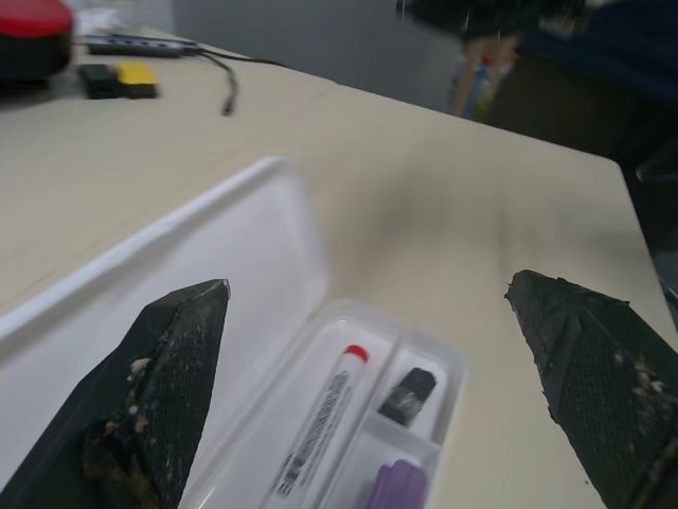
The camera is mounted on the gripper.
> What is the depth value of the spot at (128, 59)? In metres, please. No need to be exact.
0.53 metres
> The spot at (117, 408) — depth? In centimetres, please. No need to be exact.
6 centimetres
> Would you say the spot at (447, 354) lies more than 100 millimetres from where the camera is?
yes
